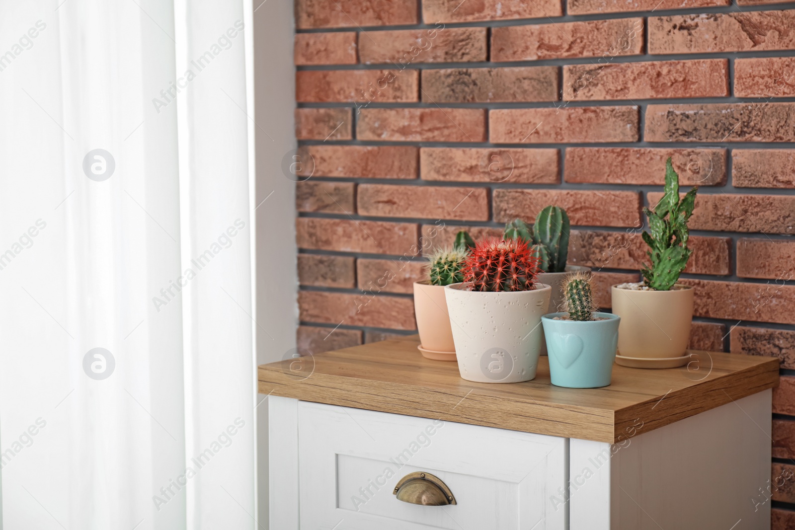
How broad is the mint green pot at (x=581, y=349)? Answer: Probably around 0.09 meters.
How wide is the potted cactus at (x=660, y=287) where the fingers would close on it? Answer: The potted cactus at (x=660, y=287): about 0.09 meters.
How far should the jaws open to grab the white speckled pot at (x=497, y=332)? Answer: 0.12 meters or so.
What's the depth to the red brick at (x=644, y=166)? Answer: Looks like 1.65 meters.
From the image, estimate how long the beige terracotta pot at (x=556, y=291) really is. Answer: Roughly 0.11 meters at its longest.
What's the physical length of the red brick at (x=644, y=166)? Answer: It comes to about 0.21 meters.
